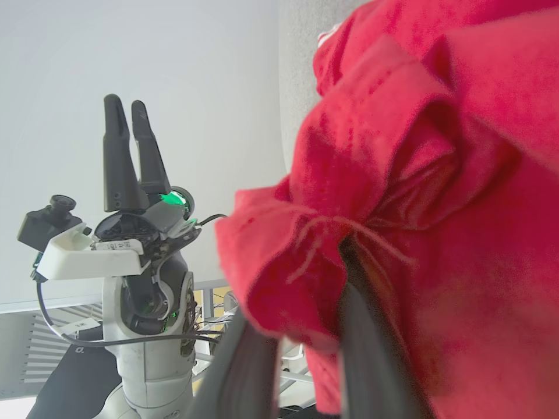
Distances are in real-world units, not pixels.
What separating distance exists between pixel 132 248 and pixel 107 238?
2.5 cm

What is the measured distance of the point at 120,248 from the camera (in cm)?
21.7

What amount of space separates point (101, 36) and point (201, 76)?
8.42 inches

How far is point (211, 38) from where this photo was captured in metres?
0.643

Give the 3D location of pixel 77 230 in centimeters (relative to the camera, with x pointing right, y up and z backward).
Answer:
(-16.2, -1.7, -24.0)

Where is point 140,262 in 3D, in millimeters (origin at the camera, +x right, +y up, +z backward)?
(-100, -38, -214)

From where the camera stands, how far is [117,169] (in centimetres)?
22.4

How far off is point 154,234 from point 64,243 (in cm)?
6.7

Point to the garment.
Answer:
(459,174)

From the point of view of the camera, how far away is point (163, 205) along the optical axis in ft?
0.847

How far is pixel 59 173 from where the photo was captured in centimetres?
65.4

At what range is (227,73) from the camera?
2.176 ft

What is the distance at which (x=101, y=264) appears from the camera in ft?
0.735

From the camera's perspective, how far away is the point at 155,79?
2.137ft
